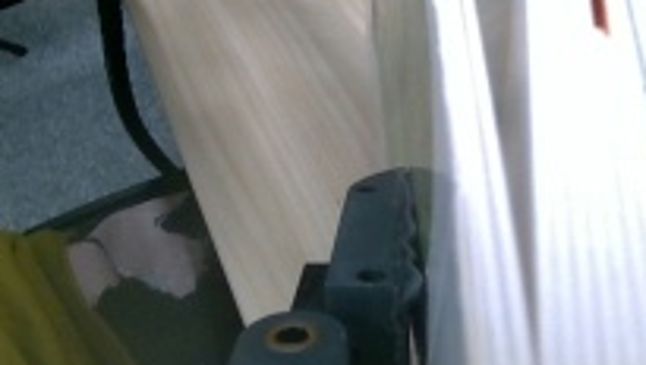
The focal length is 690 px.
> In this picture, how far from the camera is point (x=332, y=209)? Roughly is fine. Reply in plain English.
The picture puts point (x=332, y=209) at a depth of 21 centimetres.
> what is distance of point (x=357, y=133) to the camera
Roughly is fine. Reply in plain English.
The distance between the lens and point (x=357, y=133) is 23 centimetres.
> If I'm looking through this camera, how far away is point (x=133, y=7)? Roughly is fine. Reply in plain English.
Relative to the camera, point (x=133, y=7) sits at a depth of 33 centimetres.
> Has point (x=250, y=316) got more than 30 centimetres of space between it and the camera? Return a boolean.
false
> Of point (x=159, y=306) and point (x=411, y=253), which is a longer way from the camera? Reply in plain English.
Comparing point (x=411, y=253) and point (x=159, y=306), the more distant object is point (x=159, y=306).
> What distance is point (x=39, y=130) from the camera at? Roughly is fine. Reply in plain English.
The picture puts point (x=39, y=130) at a depth of 151 centimetres.
